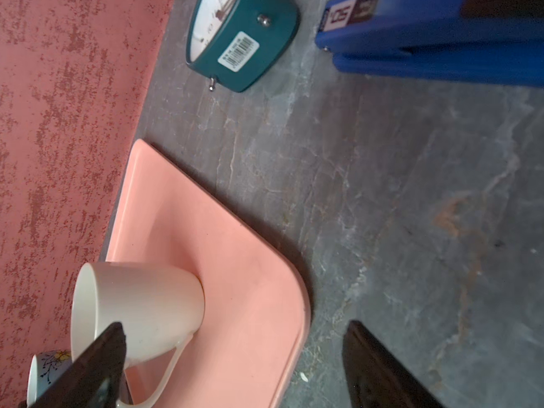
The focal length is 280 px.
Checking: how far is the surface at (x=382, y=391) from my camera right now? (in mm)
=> ~80 millimetres
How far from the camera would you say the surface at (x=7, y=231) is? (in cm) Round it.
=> ~44 centimetres
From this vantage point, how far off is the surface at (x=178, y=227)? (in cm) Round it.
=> ~32 centimetres
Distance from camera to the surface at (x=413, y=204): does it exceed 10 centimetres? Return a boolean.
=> True
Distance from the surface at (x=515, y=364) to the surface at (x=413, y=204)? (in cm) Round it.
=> ~7 centimetres
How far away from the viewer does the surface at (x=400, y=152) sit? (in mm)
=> ~164 millimetres
